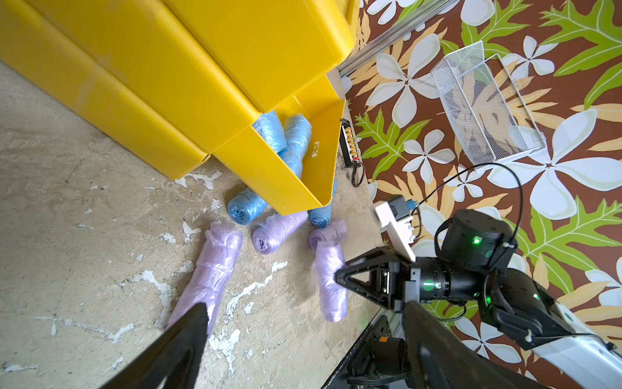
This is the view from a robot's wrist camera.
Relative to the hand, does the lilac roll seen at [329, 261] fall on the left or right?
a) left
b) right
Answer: b
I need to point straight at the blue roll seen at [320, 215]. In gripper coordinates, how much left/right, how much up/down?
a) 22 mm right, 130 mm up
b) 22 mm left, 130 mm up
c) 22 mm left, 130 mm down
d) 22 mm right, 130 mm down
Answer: d
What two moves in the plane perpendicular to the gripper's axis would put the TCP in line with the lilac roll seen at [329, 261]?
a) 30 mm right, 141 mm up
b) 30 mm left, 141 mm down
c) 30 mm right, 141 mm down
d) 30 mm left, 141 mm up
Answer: c
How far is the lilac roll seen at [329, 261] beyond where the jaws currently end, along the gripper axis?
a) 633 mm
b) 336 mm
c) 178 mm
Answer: c
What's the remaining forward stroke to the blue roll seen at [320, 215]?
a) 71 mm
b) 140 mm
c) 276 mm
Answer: c
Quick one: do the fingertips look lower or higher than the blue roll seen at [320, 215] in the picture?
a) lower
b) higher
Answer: a
